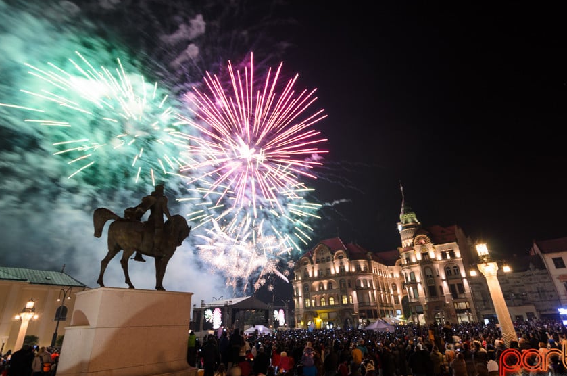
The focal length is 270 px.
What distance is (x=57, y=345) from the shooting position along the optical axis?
26.6 meters

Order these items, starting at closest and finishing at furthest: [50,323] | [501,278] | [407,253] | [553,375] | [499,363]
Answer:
[553,375] → [499,363] → [50,323] → [501,278] → [407,253]

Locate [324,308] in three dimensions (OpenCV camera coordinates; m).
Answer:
(8.71, 25.62, 57.59)

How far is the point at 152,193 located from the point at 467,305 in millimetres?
58536

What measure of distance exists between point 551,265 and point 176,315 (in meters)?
59.1

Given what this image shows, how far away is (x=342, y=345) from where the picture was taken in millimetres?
12451

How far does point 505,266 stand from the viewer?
25426 millimetres

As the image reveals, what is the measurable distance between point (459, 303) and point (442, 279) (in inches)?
188

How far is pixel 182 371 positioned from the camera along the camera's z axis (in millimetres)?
7869

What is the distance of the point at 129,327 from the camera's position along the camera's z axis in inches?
283

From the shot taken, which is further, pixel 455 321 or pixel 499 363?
pixel 455 321

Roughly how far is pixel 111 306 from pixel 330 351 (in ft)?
24.6

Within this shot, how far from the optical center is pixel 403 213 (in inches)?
2658

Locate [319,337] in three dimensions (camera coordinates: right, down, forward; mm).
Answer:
(3415, 14262, 25992)

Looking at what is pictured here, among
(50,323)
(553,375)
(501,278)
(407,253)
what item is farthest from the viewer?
(407,253)

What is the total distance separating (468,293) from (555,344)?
4439 cm

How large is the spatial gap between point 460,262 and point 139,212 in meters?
59.6

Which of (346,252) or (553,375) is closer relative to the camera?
(553,375)

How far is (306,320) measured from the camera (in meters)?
58.9

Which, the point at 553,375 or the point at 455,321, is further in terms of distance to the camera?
the point at 455,321

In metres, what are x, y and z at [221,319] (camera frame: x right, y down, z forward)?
(-8.77, 18.68, 38.77)

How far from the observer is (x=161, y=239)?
8.68 m

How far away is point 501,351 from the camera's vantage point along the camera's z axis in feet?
29.1
